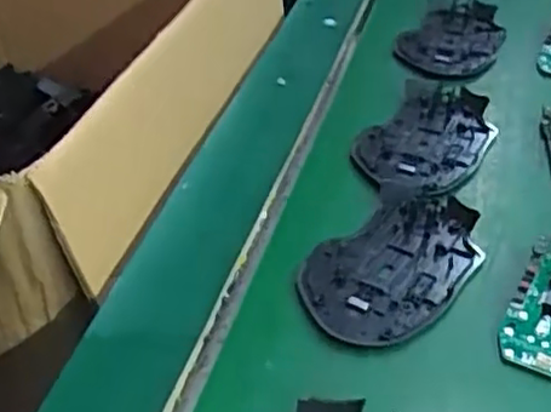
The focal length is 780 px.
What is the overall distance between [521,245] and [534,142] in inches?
3.97

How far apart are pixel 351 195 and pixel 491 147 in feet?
0.33

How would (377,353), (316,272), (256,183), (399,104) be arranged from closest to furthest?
(377,353) → (316,272) → (256,183) → (399,104)

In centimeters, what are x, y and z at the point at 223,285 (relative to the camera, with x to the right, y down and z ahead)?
(-2.6, 4.0, 39.6)

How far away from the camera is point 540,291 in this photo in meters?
0.38

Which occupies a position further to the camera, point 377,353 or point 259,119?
point 259,119

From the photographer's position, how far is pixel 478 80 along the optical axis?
52.8 cm

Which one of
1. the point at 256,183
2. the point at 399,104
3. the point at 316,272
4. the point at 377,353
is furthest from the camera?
the point at 399,104

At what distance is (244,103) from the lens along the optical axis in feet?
1.64

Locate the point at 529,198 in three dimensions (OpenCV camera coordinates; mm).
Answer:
(146, -5, 441)

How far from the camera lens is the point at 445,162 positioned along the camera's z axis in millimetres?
464

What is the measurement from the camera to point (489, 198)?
0.44 metres

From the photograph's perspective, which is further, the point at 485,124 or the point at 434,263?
the point at 485,124

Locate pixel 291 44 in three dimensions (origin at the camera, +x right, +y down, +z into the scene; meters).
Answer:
(0.011, -0.112, 0.546)

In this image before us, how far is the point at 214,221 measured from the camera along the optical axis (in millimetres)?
434

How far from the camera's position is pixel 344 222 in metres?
0.42

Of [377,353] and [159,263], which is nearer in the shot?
[377,353]

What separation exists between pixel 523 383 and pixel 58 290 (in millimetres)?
227

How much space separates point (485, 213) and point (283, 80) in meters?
0.17

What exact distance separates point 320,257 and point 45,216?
135 millimetres

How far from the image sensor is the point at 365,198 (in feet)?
1.45

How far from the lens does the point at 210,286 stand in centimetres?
39.5

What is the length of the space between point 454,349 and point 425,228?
0.08 metres
